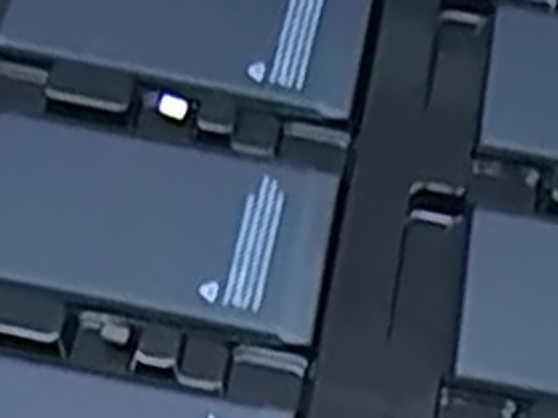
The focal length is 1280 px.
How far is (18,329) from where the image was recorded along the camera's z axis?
10.88 inches

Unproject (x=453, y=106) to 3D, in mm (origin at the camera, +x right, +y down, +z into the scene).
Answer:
(42, -25, 311)

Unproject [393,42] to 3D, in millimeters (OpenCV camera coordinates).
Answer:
(28, -41, 314)

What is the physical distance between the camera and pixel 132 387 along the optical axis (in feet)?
0.91

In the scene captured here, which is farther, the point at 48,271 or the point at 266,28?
the point at 266,28

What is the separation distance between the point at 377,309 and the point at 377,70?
0.06 meters

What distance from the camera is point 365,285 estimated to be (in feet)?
0.94

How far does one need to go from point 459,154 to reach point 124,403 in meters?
0.10

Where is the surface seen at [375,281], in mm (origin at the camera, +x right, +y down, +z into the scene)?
(22, 16, 288)

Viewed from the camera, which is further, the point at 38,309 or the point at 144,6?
the point at 144,6

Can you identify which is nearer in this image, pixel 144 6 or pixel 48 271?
pixel 48 271

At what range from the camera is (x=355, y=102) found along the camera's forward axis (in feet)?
1.01

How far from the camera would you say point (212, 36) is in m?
0.32

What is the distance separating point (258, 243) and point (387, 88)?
0.167 ft

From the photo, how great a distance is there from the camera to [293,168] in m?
0.30

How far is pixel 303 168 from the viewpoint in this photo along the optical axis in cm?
30.3

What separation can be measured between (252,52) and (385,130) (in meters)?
0.04

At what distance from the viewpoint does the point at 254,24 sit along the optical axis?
0.32 m

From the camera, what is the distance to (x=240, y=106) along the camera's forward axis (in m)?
0.31

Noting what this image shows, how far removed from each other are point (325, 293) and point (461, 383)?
35 millimetres

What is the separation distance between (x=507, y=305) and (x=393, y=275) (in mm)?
27
